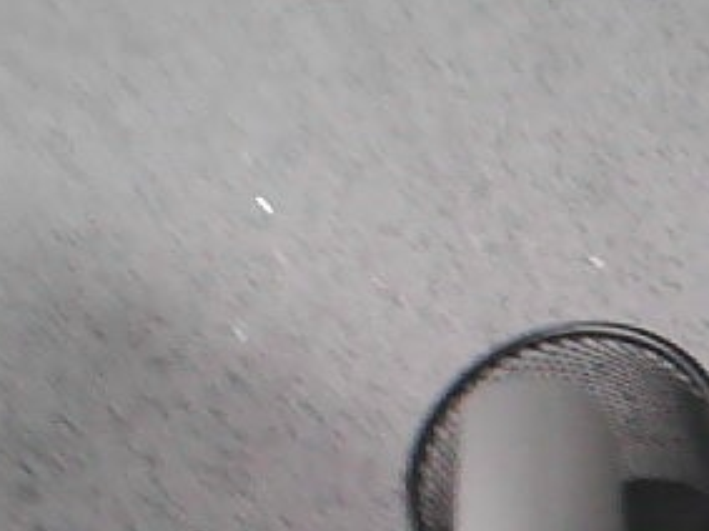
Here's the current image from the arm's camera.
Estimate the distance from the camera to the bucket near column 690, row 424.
0.321 m

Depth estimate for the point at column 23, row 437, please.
0.527 m

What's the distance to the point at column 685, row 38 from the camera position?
0.519 m

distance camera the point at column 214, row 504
0.469 m

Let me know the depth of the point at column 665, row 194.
0.473 m

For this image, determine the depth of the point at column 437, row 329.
0.478 m

